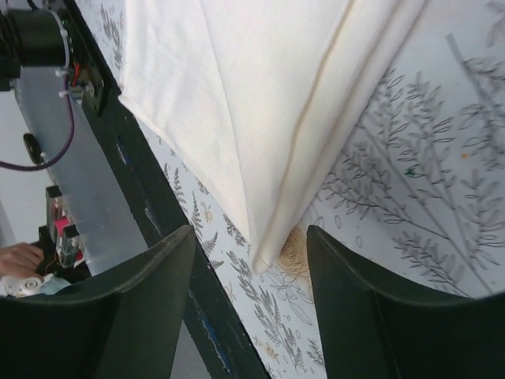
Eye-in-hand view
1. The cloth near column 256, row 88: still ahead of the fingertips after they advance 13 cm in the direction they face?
No.
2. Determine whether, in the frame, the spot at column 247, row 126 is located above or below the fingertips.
Above.
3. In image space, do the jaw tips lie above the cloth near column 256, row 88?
No.
